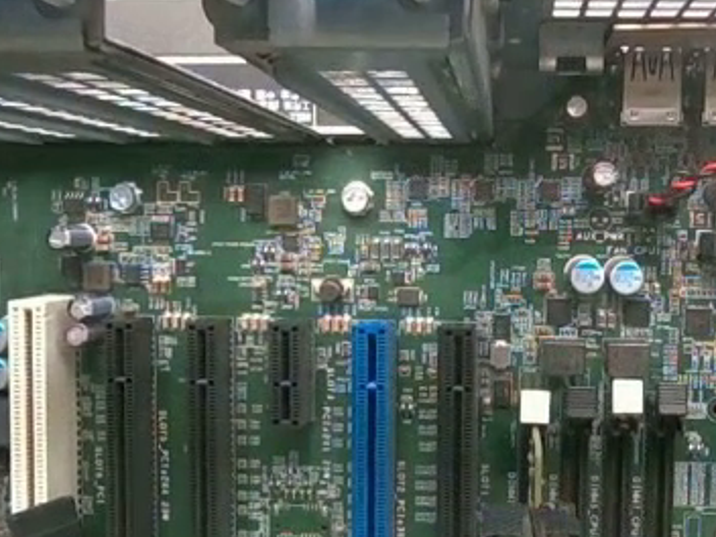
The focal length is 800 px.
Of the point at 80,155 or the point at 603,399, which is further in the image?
the point at 80,155

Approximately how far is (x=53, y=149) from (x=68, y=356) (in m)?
0.052

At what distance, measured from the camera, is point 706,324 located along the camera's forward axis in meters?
0.183

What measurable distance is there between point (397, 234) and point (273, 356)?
1.64 inches

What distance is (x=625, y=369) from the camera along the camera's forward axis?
18.2cm

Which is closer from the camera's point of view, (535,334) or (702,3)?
(702,3)

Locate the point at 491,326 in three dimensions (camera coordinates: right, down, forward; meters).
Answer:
(0.033, 0.014, 0.194)

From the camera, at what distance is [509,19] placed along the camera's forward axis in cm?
15.1

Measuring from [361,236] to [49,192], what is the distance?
8.0 cm

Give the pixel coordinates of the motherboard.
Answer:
(434, 263)

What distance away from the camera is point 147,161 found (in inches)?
8.22

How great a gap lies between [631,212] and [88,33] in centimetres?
13.1

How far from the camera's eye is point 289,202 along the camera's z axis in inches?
7.90

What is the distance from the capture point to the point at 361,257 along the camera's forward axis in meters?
0.200

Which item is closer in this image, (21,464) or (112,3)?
(112,3)

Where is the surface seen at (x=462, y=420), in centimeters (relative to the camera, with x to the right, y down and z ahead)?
(2.5, 3.6, 19.0)

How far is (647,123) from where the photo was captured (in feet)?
0.555

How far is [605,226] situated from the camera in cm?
18.8
